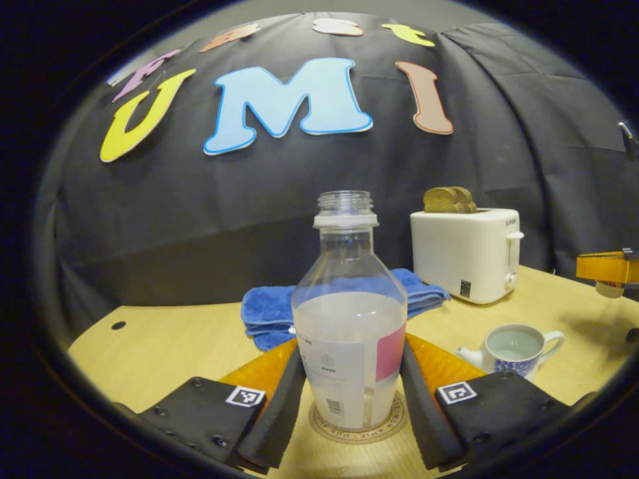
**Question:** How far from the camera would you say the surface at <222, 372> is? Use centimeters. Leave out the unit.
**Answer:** 21.3

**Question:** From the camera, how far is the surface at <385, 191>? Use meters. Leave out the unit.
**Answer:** 0.420

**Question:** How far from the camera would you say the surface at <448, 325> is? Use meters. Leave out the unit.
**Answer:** 0.247

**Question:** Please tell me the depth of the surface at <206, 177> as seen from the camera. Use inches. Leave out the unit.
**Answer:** 15.5

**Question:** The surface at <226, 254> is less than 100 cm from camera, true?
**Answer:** yes

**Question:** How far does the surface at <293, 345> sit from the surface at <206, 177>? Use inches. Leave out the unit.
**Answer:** 16.6

